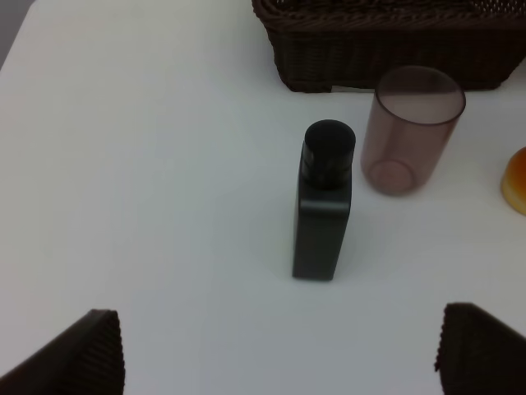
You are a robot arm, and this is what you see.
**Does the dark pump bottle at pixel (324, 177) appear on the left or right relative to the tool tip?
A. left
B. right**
B

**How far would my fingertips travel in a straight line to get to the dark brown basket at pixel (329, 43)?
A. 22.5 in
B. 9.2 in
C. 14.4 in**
C

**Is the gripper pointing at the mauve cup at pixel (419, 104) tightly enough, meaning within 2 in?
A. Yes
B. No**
B

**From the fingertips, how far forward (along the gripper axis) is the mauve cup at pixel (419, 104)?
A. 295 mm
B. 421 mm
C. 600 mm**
A

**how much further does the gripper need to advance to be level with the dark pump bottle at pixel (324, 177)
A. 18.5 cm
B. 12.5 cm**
A

